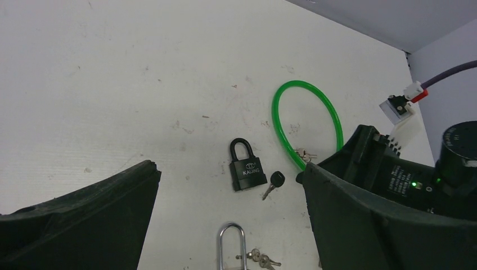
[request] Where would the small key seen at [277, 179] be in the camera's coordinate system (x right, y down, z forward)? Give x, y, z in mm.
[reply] (75, 77, 450)
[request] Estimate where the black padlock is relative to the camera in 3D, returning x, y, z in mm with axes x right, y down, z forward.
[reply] (20, 65, 399)
